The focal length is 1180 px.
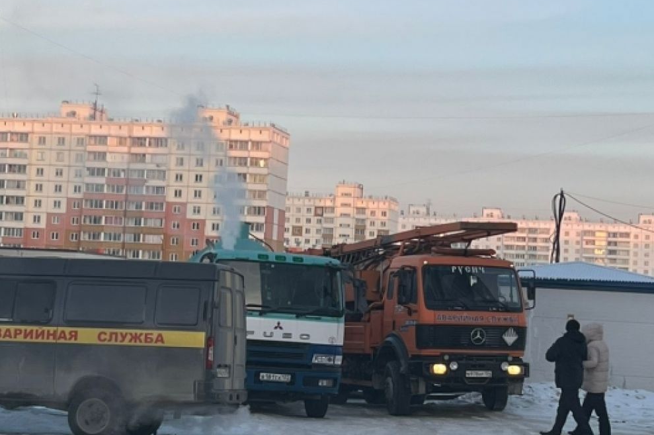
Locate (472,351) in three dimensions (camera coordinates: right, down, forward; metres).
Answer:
(2.55, 2.36, 20.61)

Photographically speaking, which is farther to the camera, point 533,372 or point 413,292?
point 533,372

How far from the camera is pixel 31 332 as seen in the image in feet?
49.6

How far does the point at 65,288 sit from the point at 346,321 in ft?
29.5

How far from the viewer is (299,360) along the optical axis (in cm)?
1897

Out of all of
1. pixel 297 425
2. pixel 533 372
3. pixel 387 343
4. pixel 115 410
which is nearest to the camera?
pixel 115 410

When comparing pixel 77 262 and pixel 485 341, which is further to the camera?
pixel 485 341

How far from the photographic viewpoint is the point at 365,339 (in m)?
22.7

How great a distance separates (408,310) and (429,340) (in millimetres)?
804

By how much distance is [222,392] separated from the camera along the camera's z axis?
49.9 feet

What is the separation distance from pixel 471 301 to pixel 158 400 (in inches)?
301

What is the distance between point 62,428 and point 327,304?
499 centimetres

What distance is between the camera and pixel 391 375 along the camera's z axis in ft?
69.6

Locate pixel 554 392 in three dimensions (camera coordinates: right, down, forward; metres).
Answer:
(4.75, 3.66, 24.52)

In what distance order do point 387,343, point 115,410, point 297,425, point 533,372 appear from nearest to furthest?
point 115,410 → point 297,425 → point 387,343 → point 533,372

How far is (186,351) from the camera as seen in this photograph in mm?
14886

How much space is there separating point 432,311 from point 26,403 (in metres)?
7.98

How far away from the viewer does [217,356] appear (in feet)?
49.8

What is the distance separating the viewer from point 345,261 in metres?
25.3

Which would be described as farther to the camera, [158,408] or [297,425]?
[297,425]

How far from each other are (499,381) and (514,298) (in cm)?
149

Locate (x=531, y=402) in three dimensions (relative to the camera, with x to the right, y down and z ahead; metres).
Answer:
(4.11, 3.70, 23.54)

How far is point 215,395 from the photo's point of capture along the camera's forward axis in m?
15.0
